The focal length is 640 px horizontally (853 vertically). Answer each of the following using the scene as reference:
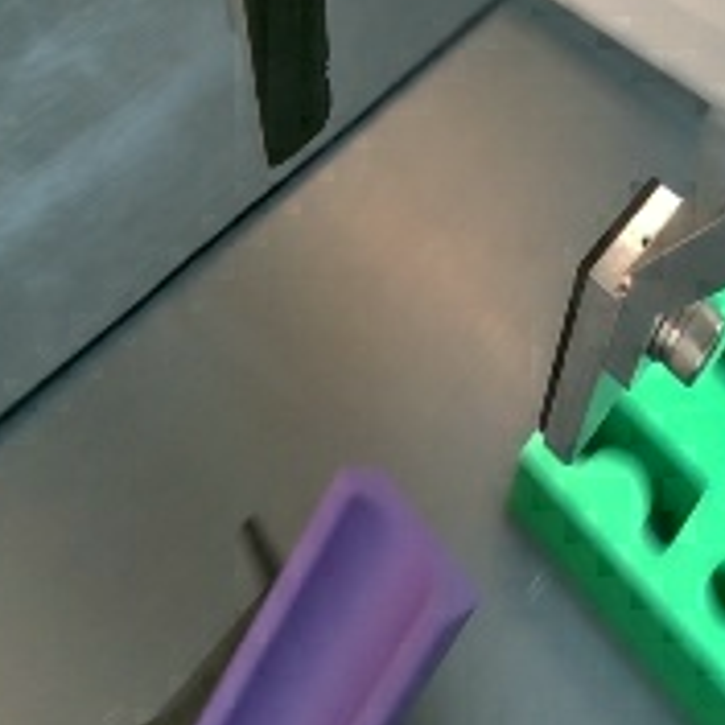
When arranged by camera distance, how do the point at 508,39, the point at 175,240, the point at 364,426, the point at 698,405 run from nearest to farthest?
the point at 698,405 < the point at 364,426 < the point at 175,240 < the point at 508,39

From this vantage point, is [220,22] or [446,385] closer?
[446,385]

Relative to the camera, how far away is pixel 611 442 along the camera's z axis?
0.351m

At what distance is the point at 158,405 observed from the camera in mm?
392

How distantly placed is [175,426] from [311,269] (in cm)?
11.7

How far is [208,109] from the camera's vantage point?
431 millimetres

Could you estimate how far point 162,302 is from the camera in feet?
1.386

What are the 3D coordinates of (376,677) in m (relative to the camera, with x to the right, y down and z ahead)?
(0.005, 0.087, 0.233)

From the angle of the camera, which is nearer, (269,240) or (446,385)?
(446,385)

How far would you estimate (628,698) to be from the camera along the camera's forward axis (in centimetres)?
31.7

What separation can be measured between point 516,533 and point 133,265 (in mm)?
265

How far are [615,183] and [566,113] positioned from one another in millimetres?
61

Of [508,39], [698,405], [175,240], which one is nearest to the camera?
[698,405]

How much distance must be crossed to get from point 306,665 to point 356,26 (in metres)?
0.356

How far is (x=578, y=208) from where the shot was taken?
449mm

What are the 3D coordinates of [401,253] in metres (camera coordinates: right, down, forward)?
(0.027, -0.055, 0.435)

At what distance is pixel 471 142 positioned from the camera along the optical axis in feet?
1.560

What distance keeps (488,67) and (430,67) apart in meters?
0.046

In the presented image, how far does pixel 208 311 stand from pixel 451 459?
0.563 feet

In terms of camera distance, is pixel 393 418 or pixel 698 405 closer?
pixel 698 405

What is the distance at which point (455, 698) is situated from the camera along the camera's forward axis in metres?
0.320

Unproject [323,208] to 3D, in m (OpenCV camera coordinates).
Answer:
(-0.027, -0.081, 0.453)

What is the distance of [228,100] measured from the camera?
0.437 m
